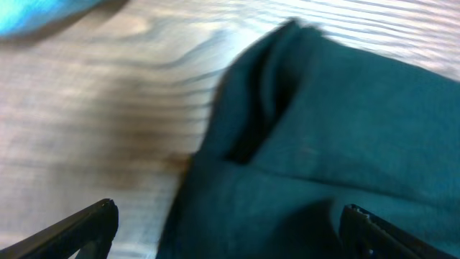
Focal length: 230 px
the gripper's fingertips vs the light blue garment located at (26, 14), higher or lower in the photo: lower
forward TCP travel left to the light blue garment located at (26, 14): 3.5 cm
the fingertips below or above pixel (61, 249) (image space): above
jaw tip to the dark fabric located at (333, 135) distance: 7.8 cm
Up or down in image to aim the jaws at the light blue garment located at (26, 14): up
